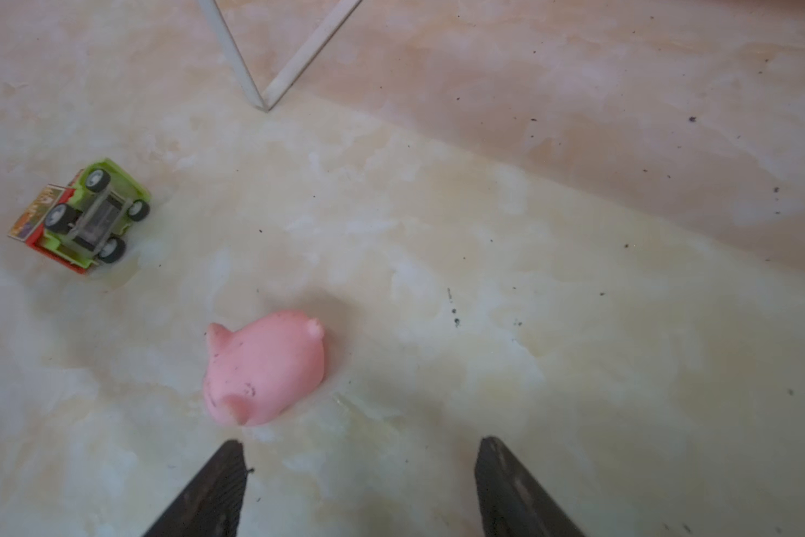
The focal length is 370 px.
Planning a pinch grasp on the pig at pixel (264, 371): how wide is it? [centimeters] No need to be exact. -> Approx. 4 cm
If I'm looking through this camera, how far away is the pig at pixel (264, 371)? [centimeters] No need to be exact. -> Approx. 13 cm
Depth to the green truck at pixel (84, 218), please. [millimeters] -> Approx. 170 mm
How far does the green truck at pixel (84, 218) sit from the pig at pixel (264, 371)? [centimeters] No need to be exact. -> Approx. 12 cm
